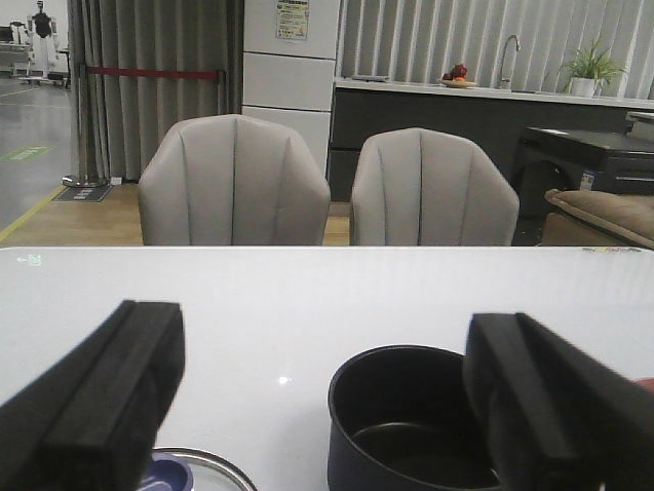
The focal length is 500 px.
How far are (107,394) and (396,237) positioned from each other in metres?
1.364

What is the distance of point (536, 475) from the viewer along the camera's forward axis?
2.97 inches

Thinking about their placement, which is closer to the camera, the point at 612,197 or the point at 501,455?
the point at 501,455

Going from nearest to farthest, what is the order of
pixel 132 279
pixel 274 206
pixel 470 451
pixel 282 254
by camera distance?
1. pixel 470 451
2. pixel 132 279
3. pixel 282 254
4. pixel 274 206

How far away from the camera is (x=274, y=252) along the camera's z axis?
2.954ft

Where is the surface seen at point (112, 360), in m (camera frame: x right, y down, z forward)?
(-0.035, 0.019, 0.085)

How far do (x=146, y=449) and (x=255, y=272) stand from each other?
736 mm

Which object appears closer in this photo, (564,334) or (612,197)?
(564,334)

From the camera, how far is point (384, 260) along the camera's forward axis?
0.905 metres

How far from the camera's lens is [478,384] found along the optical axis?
0.098 metres

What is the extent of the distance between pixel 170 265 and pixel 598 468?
79.7 centimetres

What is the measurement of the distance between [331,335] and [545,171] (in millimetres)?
1800

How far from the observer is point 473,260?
0.939 metres

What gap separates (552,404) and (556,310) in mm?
766

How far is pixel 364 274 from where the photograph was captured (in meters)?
0.842

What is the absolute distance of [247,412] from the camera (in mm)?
506

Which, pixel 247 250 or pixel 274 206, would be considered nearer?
pixel 247 250

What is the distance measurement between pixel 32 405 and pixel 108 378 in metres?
0.011

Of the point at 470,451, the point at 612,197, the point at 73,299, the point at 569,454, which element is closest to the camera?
the point at 569,454

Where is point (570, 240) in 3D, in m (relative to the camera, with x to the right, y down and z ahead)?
(0.840, -0.017, 1.750)

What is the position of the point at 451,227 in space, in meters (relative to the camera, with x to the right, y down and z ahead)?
(0.353, -0.051, 1.431)

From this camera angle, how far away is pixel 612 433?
0.072m

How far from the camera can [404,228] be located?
1.428 meters
